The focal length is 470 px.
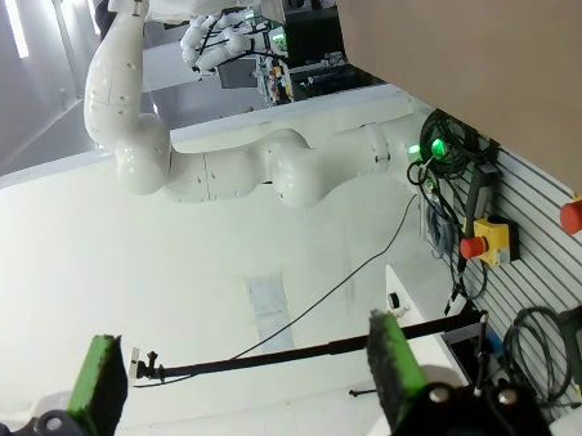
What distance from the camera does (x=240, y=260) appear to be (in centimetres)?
220.5

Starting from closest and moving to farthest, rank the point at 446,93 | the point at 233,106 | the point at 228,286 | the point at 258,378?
the point at 446,93
the point at 228,286
the point at 258,378
the point at 233,106

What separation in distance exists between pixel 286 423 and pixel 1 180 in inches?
85.67

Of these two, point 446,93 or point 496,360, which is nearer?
point 446,93

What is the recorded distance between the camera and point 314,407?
9.111 ft

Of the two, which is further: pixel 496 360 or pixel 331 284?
pixel 331 284

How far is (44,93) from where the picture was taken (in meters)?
2.920

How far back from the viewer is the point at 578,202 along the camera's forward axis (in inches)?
18.74

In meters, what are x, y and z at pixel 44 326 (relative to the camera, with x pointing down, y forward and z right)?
(0.604, 2.219, -1.334)

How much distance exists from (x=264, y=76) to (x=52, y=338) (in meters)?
2.385

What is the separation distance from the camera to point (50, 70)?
306.2 centimetres

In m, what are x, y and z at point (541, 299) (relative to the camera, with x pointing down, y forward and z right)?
(0.145, 0.732, 0.448)

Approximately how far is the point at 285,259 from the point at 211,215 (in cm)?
43.1

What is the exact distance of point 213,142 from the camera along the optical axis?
175.0 centimetres

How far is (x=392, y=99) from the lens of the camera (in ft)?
5.873

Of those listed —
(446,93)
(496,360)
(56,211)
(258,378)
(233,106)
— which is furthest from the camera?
(233,106)

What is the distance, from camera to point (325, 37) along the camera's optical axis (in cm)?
292.5

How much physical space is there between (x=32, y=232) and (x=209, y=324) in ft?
3.362

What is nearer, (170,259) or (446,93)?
(446,93)

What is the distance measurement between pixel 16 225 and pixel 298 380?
1.843m

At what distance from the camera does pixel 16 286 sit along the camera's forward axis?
6.856 feet

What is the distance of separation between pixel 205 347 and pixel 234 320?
253 mm

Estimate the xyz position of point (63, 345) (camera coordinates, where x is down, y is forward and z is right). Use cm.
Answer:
(72.6, 229.2, -125.6)
